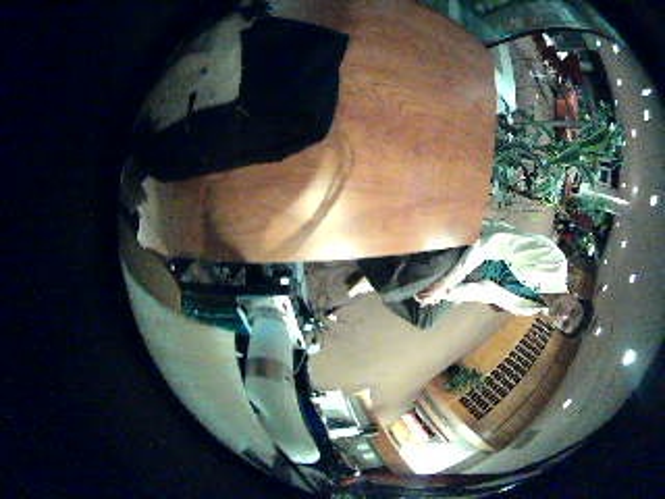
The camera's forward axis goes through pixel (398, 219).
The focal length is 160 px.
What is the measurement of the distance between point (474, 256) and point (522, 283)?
0.949ft

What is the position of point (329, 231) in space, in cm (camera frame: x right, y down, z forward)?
(-10.9, 1.9, 23.1)

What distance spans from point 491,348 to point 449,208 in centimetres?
534.2

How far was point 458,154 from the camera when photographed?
30.6 cm

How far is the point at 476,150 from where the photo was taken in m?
0.33

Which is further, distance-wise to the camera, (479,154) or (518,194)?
(518,194)

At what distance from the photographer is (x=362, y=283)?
1.04m

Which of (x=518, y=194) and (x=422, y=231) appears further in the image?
(x=518, y=194)

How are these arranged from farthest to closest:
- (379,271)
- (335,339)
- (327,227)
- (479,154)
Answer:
(335,339) > (379,271) > (479,154) > (327,227)

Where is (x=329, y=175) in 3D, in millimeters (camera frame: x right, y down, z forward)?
(-101, -64, 211)

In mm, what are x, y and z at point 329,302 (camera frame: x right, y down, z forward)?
(-555, 659, 1089)

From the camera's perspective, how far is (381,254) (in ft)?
0.93

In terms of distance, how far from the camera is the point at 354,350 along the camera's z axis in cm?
135.5

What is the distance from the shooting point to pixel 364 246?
264 mm

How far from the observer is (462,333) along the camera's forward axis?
8.288ft

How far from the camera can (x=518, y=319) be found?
141.14 inches

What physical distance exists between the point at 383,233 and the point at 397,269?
0.31 meters

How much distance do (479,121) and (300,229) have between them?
1.433 feet

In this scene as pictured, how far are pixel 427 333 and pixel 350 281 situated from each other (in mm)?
1575

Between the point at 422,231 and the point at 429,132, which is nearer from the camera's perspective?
the point at 429,132

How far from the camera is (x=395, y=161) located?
0.25 metres

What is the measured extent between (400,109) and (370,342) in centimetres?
197.5

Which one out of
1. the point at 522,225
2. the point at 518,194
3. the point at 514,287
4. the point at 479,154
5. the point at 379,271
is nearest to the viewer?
the point at 479,154
